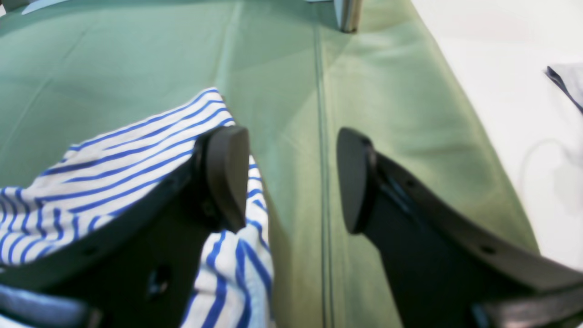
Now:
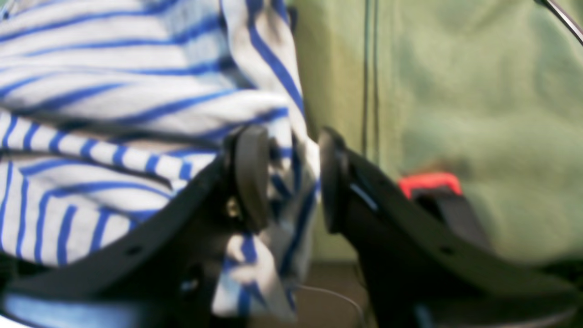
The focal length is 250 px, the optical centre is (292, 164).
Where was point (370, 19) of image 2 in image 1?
[326, 260]
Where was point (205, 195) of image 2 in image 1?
on the gripper
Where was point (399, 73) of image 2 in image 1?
[354, 314]
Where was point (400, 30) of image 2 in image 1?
[351, 271]
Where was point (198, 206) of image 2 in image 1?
on the gripper
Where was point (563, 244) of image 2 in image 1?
out of view
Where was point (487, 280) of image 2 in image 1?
on the gripper
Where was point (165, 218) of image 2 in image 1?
on the gripper
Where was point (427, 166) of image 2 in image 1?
out of view
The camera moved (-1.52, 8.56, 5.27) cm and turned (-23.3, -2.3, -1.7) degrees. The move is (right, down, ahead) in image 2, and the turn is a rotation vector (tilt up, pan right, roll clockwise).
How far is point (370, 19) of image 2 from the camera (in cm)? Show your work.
Match in image 1: (326, 260)
Lens distortion: small
With the camera's turn undone = (326, 260) rotated by (23.3, 2.3, 1.7) degrees = (333, 155)
Disparity in y = 155 - 19 = 136 px
Pixels from centre = 155 - 164 = -9 px
Depth = (focal length * move down - pixels from centre * move ahead) / disparity = (250 * 8.56 - (-9) * 5.27) / 136 = (2140 - (-47.43)) / 136 = 2187.43 / 136 = 16.1 cm
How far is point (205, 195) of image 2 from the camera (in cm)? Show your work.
Match in image 1: it moves with the camera, so can't triangulate
Depth ≈ 7.5 cm
